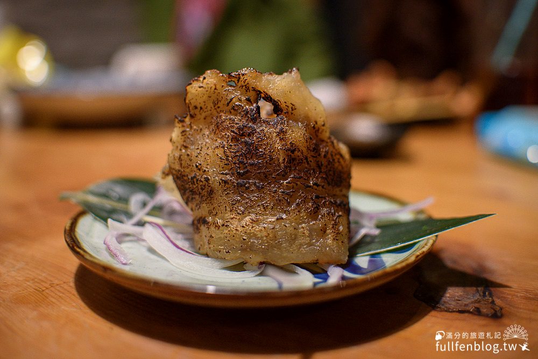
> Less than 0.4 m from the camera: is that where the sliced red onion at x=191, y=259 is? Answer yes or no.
Yes
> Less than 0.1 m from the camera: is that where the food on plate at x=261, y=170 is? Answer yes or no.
No
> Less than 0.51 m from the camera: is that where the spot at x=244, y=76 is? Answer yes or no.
Yes
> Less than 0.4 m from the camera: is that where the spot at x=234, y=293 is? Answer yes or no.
Yes
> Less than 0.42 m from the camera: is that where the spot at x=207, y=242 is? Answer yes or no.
Yes
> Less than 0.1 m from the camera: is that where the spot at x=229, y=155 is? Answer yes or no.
No
